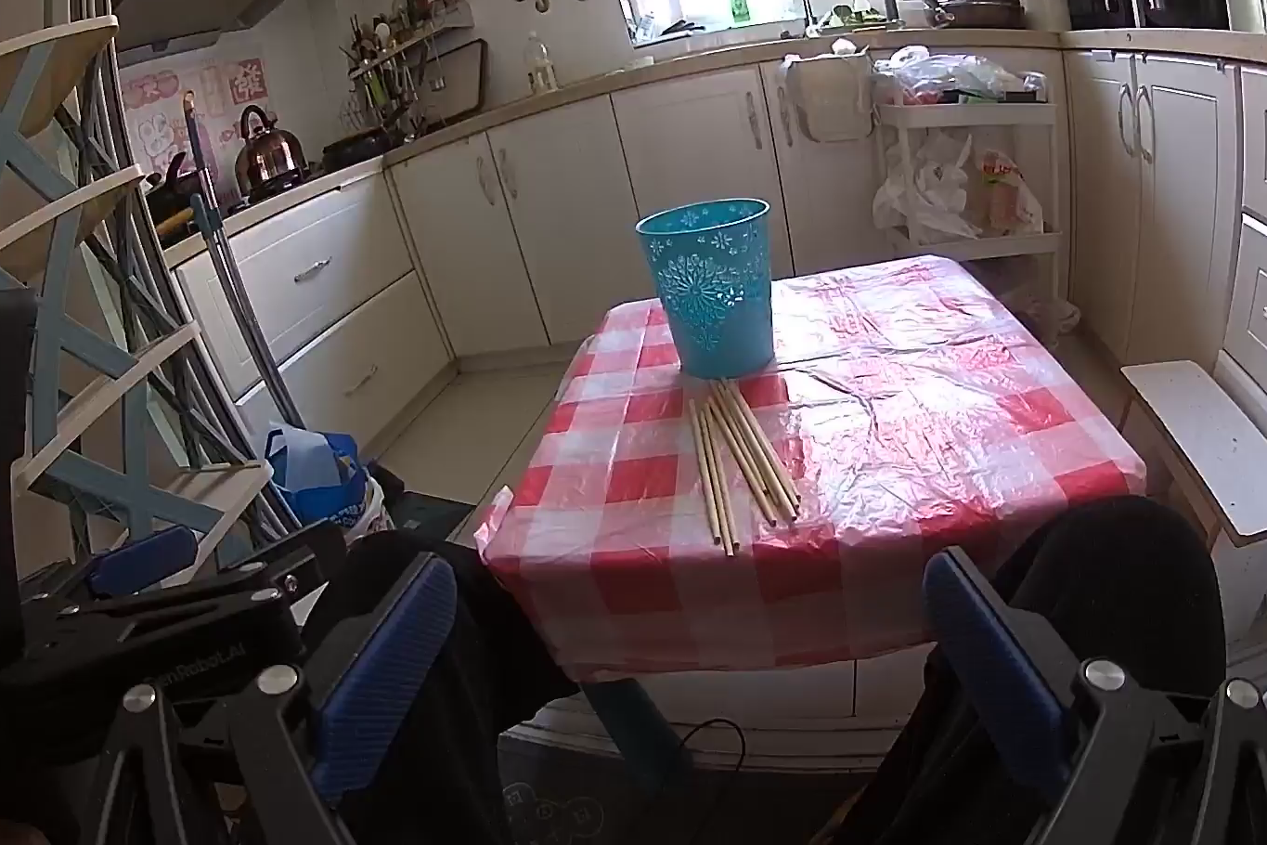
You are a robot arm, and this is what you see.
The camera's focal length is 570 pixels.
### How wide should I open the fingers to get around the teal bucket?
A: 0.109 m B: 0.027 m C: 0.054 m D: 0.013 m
A

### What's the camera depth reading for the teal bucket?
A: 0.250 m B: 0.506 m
B

